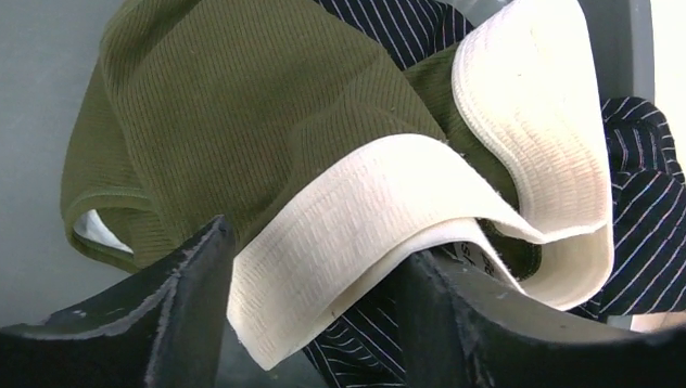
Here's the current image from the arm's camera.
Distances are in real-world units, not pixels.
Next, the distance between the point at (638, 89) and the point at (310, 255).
13.6 centimetres.
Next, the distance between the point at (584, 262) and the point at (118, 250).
18.3 centimetres.
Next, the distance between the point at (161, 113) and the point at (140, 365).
11.8 centimetres.
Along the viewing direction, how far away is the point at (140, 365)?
6.8 centimetres.
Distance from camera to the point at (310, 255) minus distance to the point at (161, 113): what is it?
-2.9 centimetres.
